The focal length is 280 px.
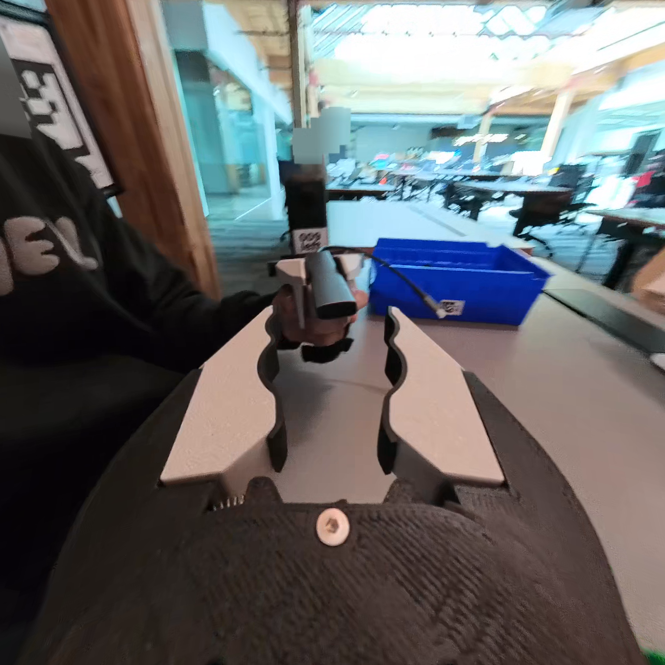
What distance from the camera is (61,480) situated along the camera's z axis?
24.6cm

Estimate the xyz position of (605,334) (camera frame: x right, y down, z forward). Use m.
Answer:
(0.481, 0.003, 0.490)

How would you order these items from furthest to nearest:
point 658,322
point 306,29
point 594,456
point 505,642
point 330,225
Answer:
point 306,29 > point 330,225 > point 658,322 > point 594,456 > point 505,642

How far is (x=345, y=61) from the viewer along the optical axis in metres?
4.956

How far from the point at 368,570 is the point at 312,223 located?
1.028ft

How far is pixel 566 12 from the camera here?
3.539 metres

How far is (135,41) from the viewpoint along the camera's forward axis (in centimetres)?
60.7

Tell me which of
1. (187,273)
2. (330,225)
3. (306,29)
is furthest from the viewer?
(306,29)

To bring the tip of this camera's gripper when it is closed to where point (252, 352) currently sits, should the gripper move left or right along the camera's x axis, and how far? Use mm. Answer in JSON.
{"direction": "left", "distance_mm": 28}

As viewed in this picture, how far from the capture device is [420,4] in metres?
3.889

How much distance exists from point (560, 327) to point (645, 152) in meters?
2.919

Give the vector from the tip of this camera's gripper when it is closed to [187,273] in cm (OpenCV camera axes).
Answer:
(-45.3, -17.2, 72.2)

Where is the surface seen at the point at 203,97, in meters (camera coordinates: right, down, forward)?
(-2.079, -3.787, 4.496)

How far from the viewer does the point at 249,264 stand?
3.118 m

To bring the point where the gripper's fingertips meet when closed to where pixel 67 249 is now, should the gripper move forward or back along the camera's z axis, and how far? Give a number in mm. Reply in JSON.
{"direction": "forward", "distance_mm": 130}

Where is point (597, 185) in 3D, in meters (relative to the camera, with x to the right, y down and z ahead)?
(3.948, -2.186, 4.149)

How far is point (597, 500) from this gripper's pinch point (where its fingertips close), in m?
0.300

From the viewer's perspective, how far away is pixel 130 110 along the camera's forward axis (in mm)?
661

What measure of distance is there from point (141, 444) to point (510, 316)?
1.866ft

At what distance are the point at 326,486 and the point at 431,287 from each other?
1.197ft

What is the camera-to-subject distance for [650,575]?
0.660 feet

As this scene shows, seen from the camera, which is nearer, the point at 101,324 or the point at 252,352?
the point at 252,352

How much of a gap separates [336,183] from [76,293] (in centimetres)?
352.8

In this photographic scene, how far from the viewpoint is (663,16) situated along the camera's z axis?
155.94 inches

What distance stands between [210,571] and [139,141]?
946mm

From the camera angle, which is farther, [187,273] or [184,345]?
[187,273]
